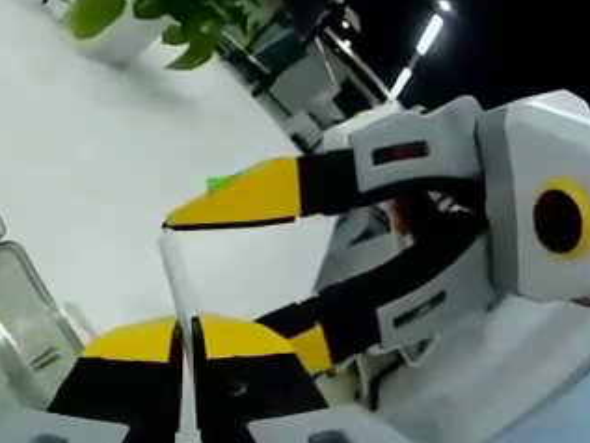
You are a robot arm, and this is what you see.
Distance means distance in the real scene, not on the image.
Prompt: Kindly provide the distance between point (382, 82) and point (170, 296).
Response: 565.5 cm.

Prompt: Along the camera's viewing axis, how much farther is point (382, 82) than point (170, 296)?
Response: 509.0 cm.

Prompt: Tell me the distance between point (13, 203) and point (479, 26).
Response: 440.7 cm.

